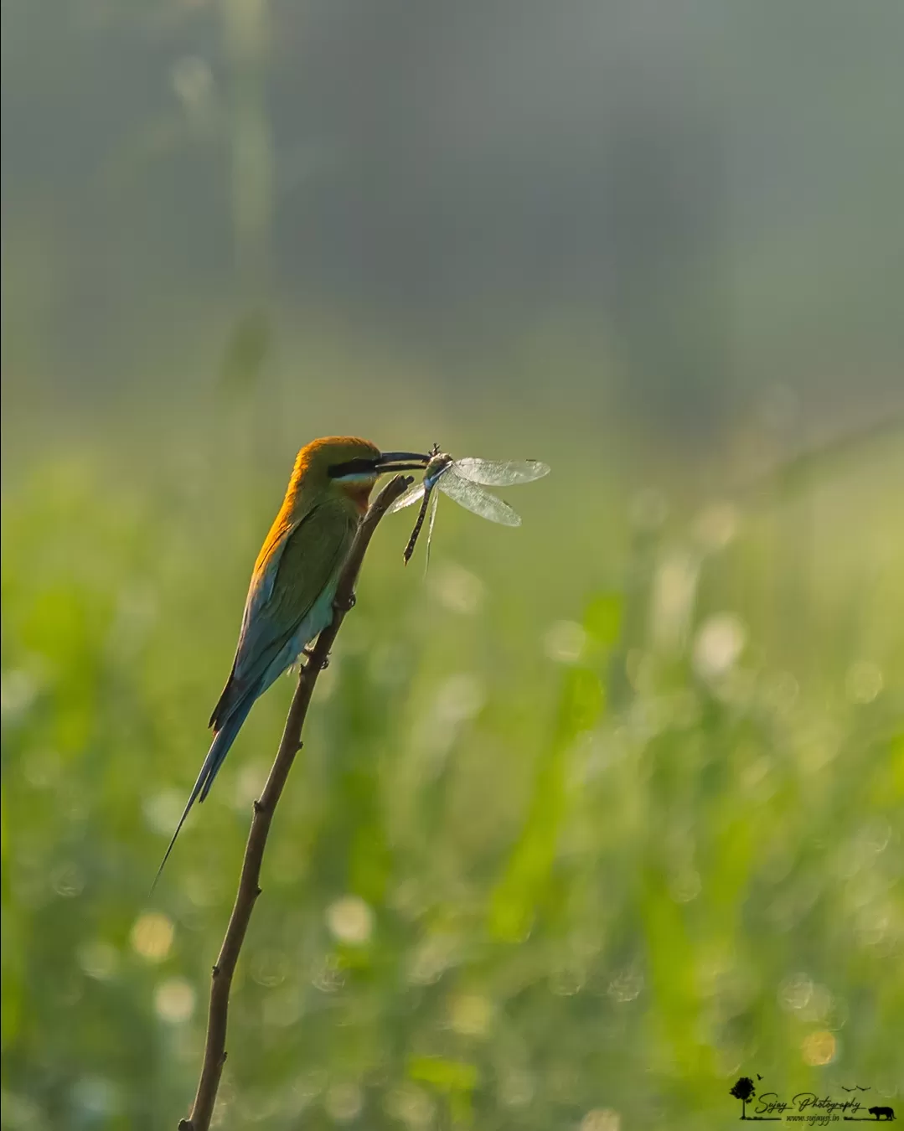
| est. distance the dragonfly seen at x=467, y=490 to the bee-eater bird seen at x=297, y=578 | 19.9cm |
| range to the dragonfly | 82.9cm |
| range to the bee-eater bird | 100.2cm |
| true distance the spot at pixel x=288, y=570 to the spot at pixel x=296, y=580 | 0.8cm |
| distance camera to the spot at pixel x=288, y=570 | 100.5cm |
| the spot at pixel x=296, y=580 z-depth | 100.1cm |
